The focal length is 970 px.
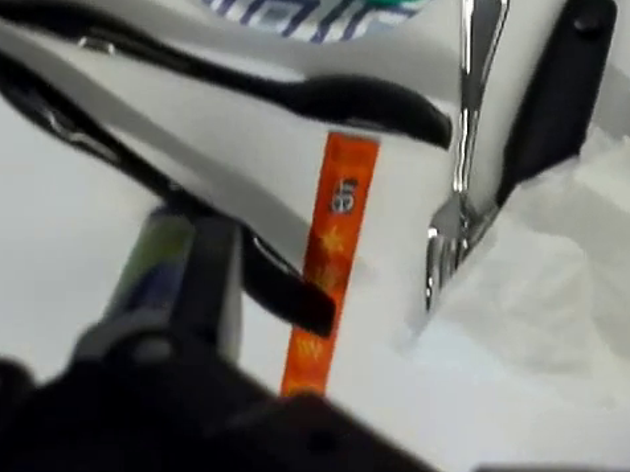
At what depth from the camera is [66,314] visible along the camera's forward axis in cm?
59.5

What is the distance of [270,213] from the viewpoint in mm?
537

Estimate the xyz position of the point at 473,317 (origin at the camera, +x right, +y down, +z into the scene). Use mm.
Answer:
(81, 41, 505)

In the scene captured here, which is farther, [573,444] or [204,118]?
[573,444]

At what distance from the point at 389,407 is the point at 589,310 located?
0.570 ft

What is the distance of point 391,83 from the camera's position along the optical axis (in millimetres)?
472

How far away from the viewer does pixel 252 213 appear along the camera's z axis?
53.9 cm

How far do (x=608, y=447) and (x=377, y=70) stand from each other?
28.8cm

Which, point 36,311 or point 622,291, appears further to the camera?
point 36,311

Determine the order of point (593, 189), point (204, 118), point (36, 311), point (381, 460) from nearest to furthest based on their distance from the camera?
1. point (381, 460)
2. point (593, 189)
3. point (204, 118)
4. point (36, 311)

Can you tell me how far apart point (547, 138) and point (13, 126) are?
0.926ft

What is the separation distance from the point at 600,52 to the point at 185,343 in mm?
371

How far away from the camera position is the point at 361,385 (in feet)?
1.97

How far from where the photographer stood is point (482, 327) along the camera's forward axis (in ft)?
1.66

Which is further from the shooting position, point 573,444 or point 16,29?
point 573,444

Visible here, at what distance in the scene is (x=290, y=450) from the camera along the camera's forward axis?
9.3cm

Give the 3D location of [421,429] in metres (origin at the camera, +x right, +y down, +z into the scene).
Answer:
(0.066, 0.119, 0.616)

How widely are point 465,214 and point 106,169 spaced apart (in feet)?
0.65

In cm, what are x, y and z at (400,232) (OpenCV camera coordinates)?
(4.7, -0.3, 53.5)

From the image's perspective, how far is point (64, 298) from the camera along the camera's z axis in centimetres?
58.9

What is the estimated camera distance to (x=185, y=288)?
133mm

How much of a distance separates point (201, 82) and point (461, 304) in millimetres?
176

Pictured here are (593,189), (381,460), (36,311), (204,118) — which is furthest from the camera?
(36,311)
